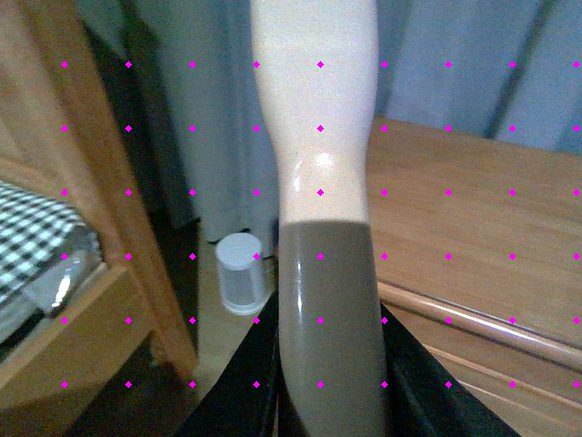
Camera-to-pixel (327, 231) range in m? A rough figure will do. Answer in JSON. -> {"answer_m": 0.08}
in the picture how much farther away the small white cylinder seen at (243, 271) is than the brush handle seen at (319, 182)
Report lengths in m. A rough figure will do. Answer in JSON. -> {"answer_m": 0.54}
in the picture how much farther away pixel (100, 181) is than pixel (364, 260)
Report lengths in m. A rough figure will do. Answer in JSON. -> {"answer_m": 0.29}
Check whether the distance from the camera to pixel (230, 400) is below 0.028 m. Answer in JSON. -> {"answer": false}
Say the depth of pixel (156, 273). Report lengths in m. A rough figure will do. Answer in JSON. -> {"answer_m": 0.50}
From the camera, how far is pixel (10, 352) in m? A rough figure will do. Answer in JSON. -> {"answer_m": 0.35}
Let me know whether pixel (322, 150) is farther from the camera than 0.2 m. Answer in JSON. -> {"answer": false}
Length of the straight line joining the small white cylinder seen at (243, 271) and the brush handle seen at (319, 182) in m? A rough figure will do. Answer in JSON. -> {"answer_m": 0.56}
